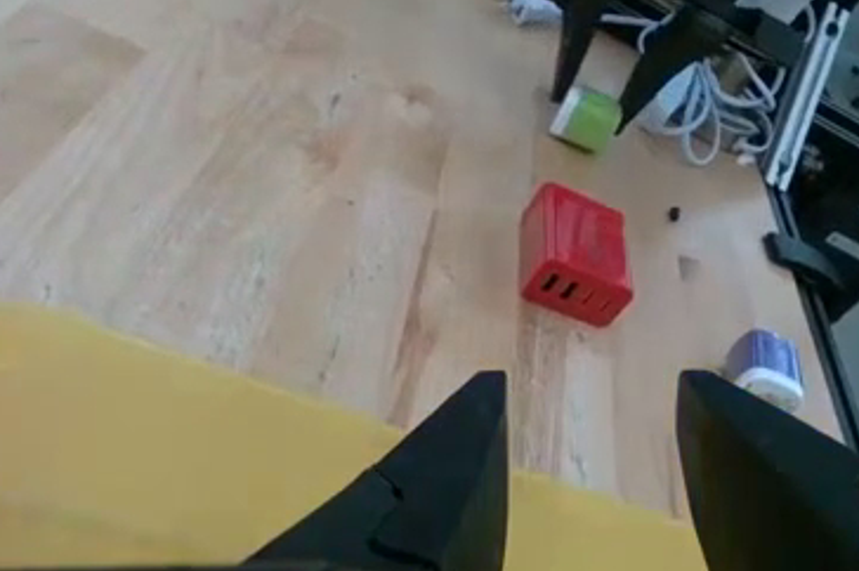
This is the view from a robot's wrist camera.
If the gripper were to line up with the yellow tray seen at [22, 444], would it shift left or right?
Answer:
Left
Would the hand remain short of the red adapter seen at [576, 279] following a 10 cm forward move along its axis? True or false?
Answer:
True
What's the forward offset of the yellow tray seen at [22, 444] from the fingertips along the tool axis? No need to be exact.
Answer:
0.05 m
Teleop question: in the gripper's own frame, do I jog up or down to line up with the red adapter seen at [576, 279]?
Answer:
Down
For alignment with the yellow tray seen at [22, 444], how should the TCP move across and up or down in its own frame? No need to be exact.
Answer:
0.12 m to the left; 0.04 m down
